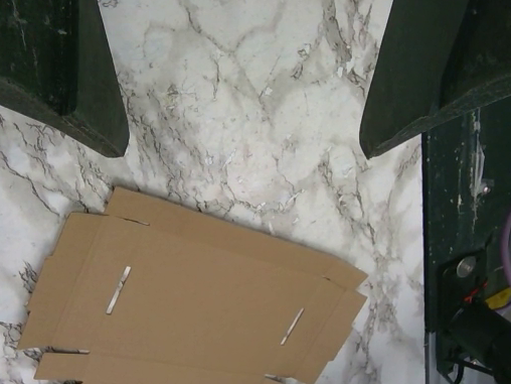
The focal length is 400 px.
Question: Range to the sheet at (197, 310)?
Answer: 37.1 centimetres

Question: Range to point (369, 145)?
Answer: 14.4 centimetres

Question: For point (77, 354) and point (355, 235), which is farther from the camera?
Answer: point (355, 235)

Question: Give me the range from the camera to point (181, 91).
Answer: 29.4 centimetres

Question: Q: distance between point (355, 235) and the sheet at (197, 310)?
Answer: 17.8 centimetres

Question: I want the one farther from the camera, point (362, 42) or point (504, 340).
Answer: point (504, 340)

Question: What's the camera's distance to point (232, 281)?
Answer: 37.5 centimetres

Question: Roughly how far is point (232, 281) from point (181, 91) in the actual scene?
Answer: 18.3 centimetres

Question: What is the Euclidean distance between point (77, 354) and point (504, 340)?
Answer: 45.9 centimetres

